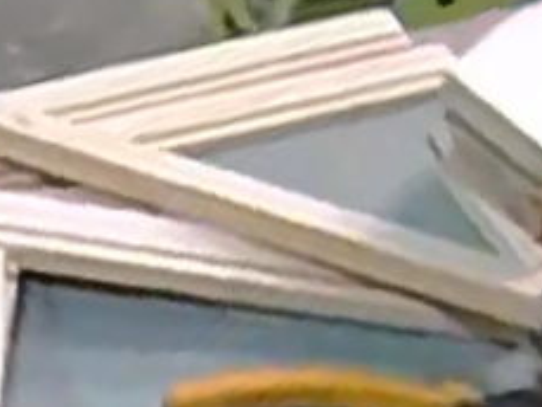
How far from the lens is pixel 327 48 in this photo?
0.695m

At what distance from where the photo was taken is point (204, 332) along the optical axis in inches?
22.81

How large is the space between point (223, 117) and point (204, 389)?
15.6cm

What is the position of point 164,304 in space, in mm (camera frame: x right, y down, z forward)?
(-37, 35, 587)

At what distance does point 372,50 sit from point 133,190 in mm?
139

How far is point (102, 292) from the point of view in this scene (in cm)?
58.4

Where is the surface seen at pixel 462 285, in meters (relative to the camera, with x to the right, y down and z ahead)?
(0.064, 0.027, 0.570)

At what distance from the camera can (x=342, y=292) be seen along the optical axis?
0.583m

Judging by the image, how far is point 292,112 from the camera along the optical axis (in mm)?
677

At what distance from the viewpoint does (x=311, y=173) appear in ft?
2.186

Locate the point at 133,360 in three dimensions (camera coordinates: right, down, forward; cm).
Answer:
(-4.7, 5.4, 57.0)

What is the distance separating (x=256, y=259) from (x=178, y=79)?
11.3 cm

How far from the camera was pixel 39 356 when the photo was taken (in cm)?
56.1

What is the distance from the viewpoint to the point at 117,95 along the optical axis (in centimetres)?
65.8

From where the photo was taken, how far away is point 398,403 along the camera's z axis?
0.557 m

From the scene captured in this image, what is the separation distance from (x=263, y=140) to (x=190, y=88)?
1.42 inches
